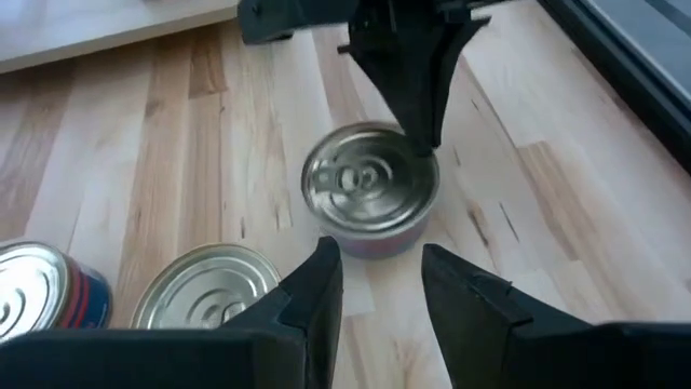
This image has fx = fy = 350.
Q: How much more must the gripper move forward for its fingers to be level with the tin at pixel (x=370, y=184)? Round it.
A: That'd be 0.11 m.
